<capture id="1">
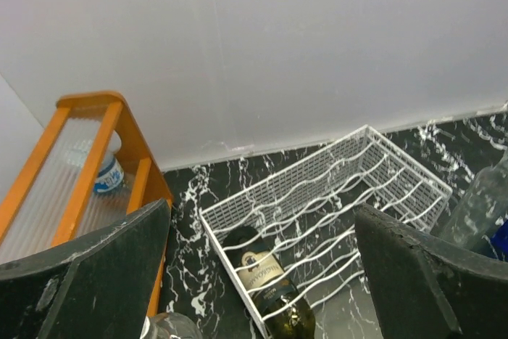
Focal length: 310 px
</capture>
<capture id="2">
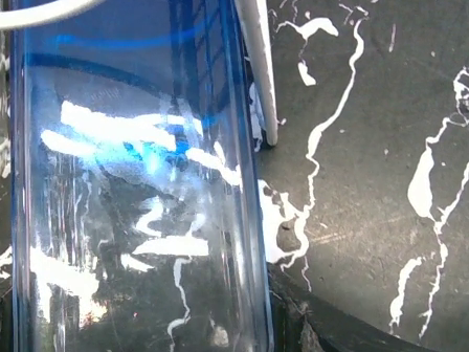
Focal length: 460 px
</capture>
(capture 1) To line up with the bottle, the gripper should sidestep right.
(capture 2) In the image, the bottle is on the left.
